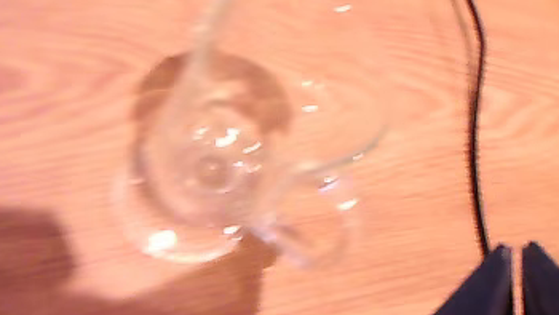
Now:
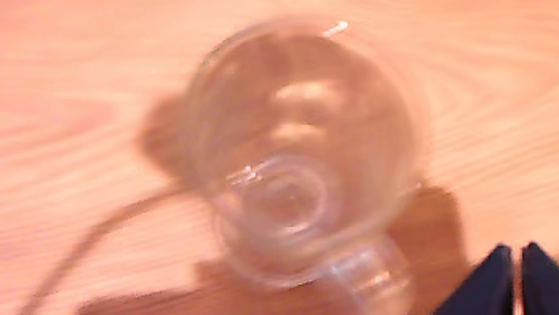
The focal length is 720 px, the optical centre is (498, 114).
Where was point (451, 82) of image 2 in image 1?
[346, 95]
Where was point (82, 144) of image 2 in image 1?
out of view
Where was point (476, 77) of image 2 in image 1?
[368, 94]
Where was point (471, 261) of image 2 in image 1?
[362, 252]
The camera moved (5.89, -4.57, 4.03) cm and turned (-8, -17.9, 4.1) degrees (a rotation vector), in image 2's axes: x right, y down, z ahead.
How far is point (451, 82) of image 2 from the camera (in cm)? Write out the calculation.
Same point in image 1: (346, 95)
Lens distortion: small
Without the rotation = (346, 95) rotated by (8, 17.9, -4.1) degrees = (568, -3)
Parallax in x = 568 - 451 = 117 px
Pixels from centre = 568 - 498 = 70 px
Depth = (focal length * move right - pixels from centre * move ahead) / parallax = (720 * 5.89 - 70 * 4.03) / 117 = (4240.8 - 282.1) / 117 = 3958.7 / 117 = 33.8 cm
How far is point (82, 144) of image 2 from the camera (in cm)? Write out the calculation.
Same point in image 1: out of view, so can't triangulate
Estimated depth: about 27.7 cm
